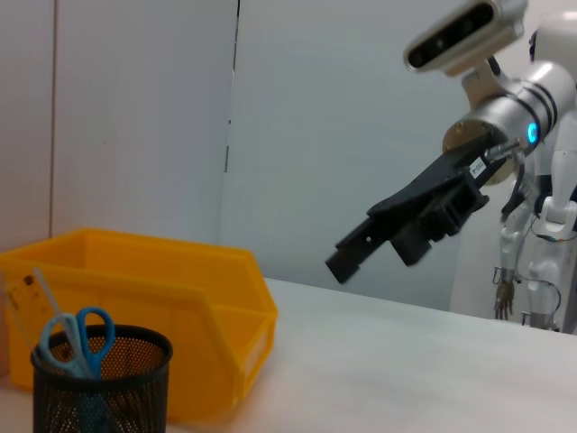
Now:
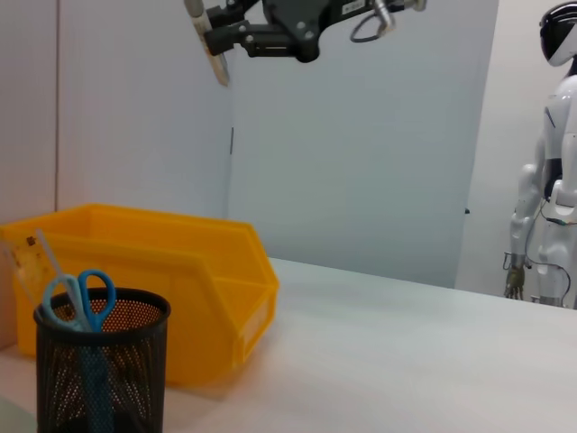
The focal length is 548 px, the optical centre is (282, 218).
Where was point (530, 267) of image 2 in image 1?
[520, 282]
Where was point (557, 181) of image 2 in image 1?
[547, 198]
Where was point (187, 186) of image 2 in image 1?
[182, 206]
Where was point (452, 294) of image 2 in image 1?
[449, 318]
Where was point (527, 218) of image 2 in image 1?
[517, 233]
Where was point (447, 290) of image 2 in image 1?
[445, 314]
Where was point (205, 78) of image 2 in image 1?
[201, 97]
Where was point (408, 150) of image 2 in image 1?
[405, 171]
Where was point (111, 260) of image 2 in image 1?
[109, 292]
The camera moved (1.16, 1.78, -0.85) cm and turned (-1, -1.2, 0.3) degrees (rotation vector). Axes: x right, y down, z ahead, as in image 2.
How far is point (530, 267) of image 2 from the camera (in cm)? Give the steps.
Match in image 1: (520, 282)
Lens distortion: small
Corrected for the turn = (520, 282) rotated by (1, 1.2, -0.3) degrees = (534, 272)
Shift in y = 272 − 267 = 5 px, too small to triangulate
Depth ≈ 222.4 cm
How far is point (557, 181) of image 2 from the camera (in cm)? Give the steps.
Match in image 1: (547, 198)
Lens distortion: small
Corrected for the turn = (547, 198) rotated by (1, 1.2, -0.3) degrees = (561, 187)
Shift in y = 187 − 181 = 6 px, too small to triangulate
Depth ≈ 174.4 cm
